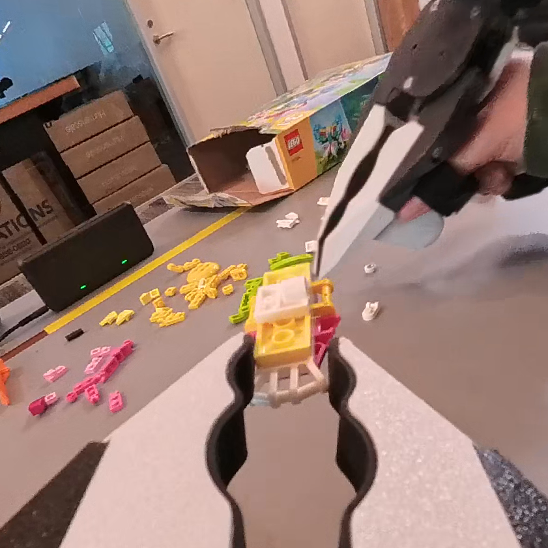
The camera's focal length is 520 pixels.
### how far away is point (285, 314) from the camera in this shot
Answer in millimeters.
around 151 mm

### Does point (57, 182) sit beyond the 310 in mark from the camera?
no

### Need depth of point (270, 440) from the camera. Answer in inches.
around 9.8 in

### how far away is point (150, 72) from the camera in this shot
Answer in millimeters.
around 4252 mm

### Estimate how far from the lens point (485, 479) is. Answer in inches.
around 3.2 in

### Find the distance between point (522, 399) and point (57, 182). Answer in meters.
around 4.234 m

